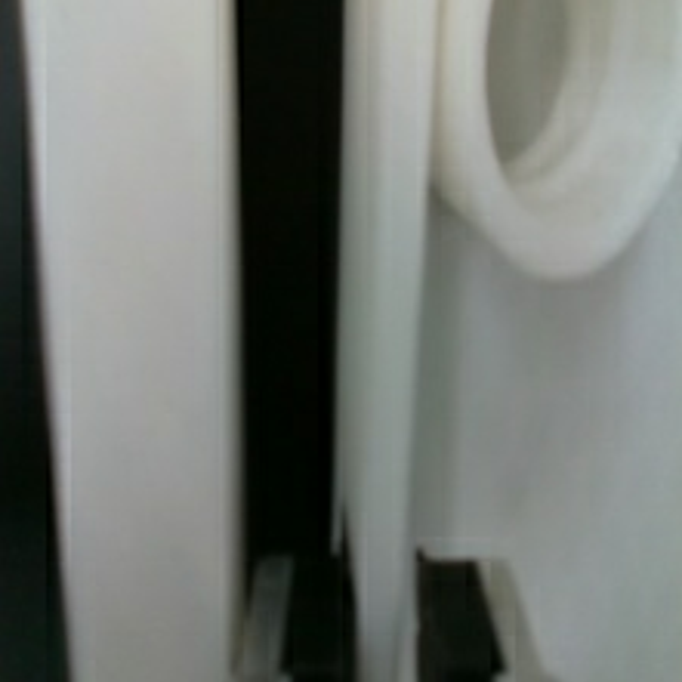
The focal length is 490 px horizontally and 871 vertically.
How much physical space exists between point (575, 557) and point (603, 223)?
4.1cm

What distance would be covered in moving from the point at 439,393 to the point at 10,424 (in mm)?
73

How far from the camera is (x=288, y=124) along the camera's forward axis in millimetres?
68

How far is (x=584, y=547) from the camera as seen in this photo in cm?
9.7

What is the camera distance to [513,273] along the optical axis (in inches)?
3.18

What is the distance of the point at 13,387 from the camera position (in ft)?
0.276

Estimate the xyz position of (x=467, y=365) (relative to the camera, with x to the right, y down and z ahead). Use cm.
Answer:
(2.0, 0.2, 7.6)

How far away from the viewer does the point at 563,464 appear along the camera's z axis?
0.092 metres

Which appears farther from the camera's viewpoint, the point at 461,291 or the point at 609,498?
the point at 609,498

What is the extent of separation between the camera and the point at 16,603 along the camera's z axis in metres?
0.087

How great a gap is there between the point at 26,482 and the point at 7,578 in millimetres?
14

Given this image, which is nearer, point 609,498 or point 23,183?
point 23,183

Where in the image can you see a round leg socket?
(584, 134)

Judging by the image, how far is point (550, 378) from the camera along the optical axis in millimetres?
97

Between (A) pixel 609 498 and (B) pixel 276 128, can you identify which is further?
(A) pixel 609 498

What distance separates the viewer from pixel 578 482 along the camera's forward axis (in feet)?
0.321

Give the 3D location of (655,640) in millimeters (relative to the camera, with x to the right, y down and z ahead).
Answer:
(75, 40, 115)
